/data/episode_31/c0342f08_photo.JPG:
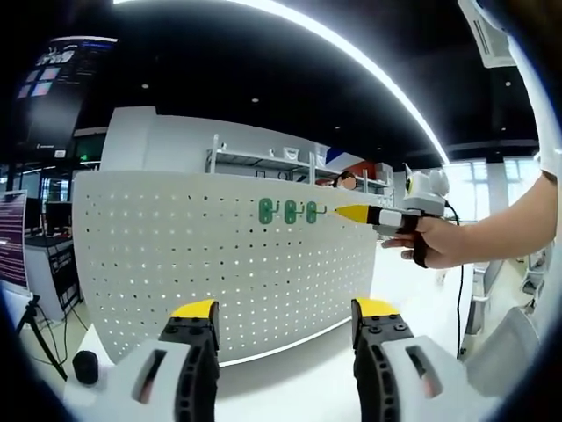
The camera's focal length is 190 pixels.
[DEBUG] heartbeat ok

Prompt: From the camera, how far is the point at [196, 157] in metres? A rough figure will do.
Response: The depth is 2.48 m.

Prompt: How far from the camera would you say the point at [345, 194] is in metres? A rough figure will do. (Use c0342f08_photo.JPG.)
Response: Close to 0.43 m.

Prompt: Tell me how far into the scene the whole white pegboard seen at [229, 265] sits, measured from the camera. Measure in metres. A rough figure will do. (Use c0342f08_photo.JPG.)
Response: 0.29 m, roughly.

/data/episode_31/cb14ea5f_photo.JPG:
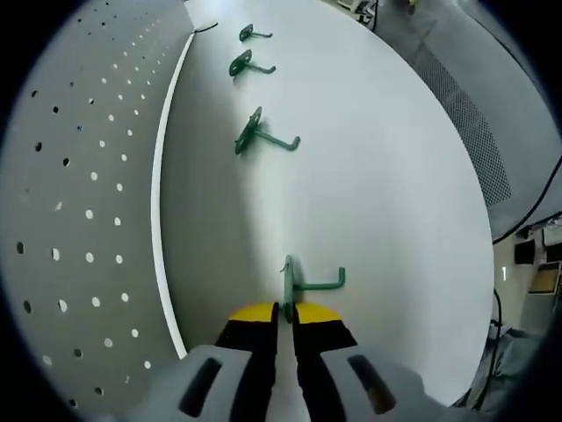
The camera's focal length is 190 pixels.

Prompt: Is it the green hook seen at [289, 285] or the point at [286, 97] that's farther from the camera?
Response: That would be the point at [286, 97].

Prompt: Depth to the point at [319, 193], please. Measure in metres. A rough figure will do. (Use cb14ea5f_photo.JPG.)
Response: Roughly 0.14 m.

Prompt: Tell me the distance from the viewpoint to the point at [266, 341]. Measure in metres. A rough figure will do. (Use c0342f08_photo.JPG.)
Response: It's 0.33 m away.

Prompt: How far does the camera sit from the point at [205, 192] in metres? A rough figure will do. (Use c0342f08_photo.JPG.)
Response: It's about 0.27 m away.

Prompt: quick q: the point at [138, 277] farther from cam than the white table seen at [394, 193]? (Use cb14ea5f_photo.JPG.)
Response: No

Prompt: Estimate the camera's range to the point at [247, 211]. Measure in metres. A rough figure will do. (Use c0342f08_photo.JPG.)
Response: Estimated at 0.30 m.

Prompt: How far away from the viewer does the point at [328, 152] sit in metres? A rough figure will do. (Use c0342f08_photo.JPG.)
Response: That's 4.01 m.

